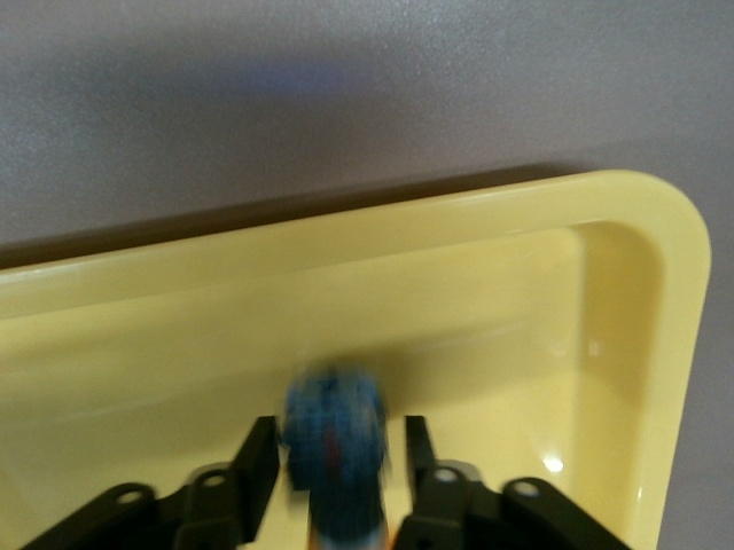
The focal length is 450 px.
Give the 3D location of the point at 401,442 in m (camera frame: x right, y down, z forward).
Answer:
(0.014, 0.071, 0.188)

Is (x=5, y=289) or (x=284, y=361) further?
(x=284, y=361)

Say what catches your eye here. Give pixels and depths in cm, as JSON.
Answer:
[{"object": "blurred blue-bodied button", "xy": [333, 441], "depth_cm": 14.2}, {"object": "yellow tray", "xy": [459, 218], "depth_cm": 12.2}]

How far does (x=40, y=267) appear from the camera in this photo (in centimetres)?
12.1

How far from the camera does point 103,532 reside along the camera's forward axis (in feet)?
0.312

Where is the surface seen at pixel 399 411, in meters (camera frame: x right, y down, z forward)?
(0.012, 0.055, 0.181)

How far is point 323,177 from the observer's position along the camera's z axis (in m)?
0.140

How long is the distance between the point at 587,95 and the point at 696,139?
0.134 feet

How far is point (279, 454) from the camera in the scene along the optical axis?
6.31 inches

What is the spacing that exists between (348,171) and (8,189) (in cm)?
10.5

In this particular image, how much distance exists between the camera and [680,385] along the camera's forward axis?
0.147 metres

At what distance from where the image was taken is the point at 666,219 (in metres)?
0.126

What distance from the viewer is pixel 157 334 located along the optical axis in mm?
160

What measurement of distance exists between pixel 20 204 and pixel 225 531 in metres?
0.120

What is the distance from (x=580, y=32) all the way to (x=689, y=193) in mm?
67

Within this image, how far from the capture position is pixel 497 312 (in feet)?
0.539

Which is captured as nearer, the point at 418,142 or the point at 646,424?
the point at 418,142
